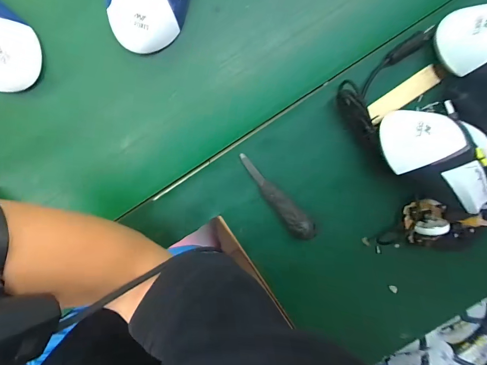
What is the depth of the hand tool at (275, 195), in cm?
27.9
